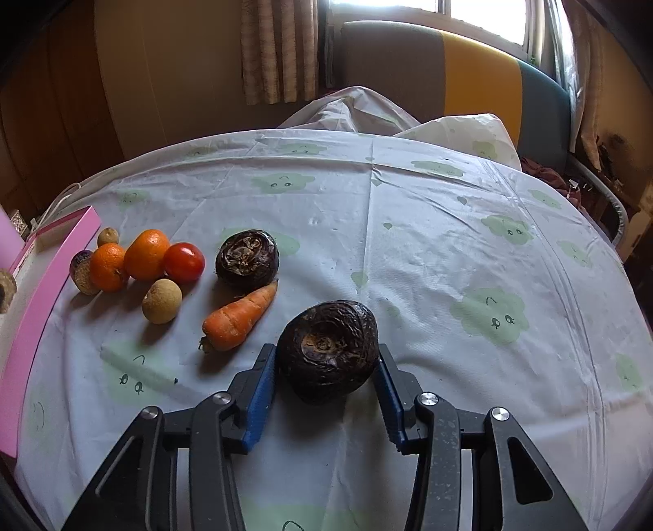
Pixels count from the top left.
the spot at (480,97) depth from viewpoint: 62 cm
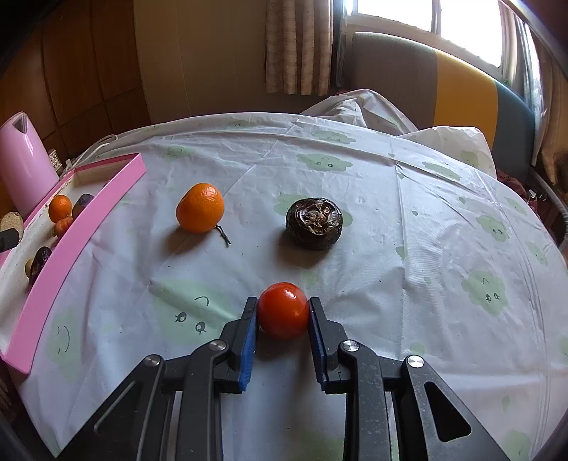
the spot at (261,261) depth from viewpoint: 15 cm
